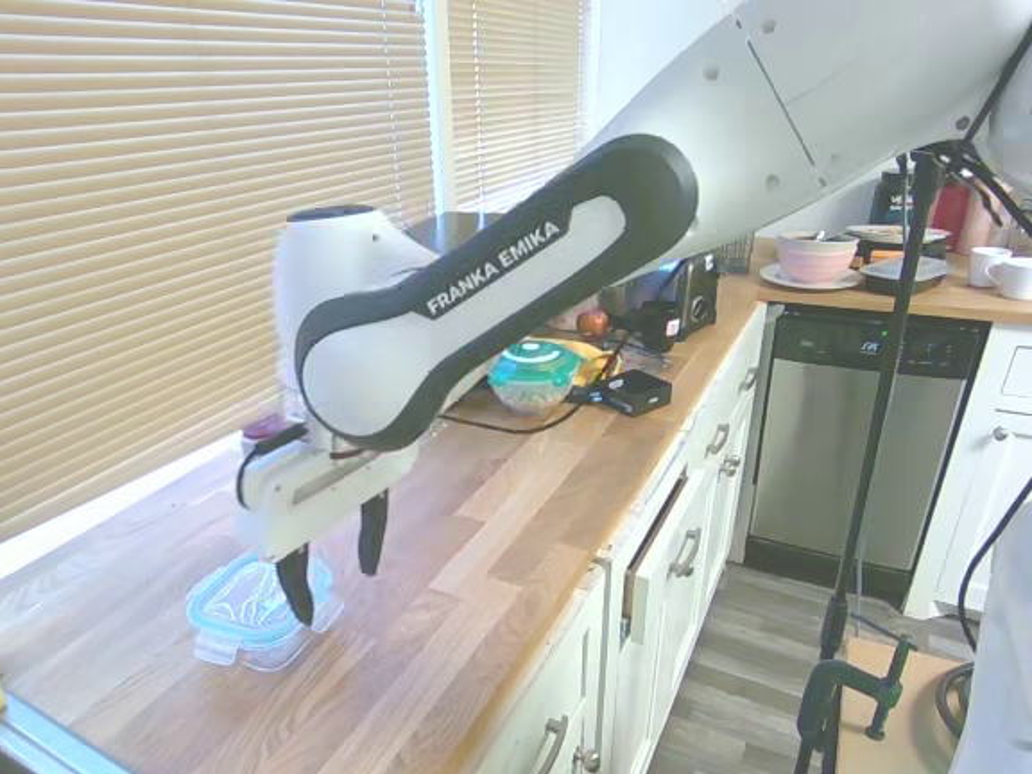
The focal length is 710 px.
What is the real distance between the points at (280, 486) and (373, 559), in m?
0.18
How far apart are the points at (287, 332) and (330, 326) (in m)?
0.12
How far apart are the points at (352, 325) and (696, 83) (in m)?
0.22
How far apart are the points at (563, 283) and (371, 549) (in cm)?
39.1
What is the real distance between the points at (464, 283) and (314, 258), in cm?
15.7
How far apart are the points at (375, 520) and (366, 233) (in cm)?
28.2
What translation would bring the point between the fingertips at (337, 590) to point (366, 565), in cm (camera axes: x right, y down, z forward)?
2.3, -1.8, 2.7
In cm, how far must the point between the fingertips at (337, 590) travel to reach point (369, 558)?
4.4
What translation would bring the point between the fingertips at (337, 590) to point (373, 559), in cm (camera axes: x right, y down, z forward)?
3.1, -2.5, 1.9
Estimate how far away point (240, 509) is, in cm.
53.4
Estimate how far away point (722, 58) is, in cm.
34.9
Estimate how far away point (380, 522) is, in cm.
67.6
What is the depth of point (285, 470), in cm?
52.9
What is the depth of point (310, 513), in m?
0.57
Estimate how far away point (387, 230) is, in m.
0.50
